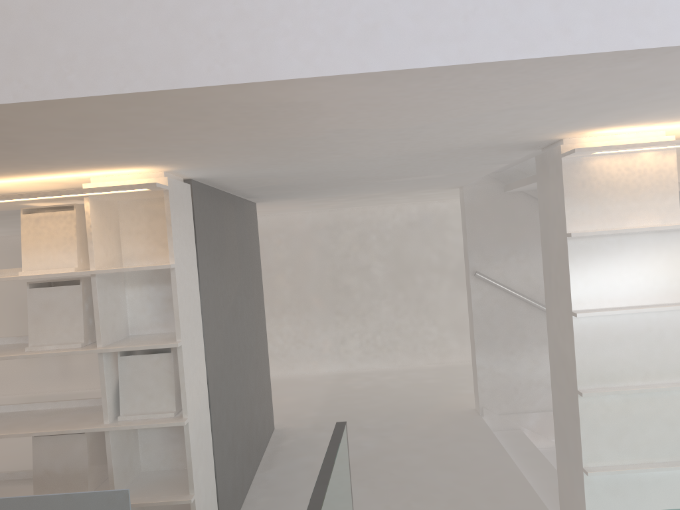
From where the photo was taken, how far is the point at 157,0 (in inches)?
49.6

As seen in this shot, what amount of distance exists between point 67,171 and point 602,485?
253 cm

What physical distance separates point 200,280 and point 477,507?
1.89 meters

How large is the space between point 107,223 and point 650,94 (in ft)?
7.18

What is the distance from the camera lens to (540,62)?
50.5 inches

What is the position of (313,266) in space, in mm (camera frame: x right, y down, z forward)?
(-295, 131, 6629)

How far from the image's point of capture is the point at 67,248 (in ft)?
8.41

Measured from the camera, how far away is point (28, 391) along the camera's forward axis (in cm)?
674

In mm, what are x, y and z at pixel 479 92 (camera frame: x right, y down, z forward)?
(360, -418, 1518)

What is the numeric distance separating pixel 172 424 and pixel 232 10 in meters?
1.77

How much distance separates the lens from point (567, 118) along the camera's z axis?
6.55 feet

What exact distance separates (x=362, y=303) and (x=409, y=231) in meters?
0.96

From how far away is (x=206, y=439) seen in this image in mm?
2750

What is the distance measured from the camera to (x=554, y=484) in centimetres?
361

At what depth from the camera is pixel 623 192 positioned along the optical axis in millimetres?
2436

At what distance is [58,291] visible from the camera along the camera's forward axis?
8.48 feet

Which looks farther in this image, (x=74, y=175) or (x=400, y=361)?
(x=400, y=361)

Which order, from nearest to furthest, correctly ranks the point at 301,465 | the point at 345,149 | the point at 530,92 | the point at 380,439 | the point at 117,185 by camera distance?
the point at 530,92 → the point at 345,149 → the point at 117,185 → the point at 301,465 → the point at 380,439

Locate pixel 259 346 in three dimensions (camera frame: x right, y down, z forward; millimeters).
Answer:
(-595, 679, 4377)

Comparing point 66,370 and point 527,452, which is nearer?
point 527,452

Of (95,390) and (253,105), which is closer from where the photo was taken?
(253,105)

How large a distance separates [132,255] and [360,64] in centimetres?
190

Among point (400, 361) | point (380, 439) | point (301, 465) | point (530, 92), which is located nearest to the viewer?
point (530, 92)
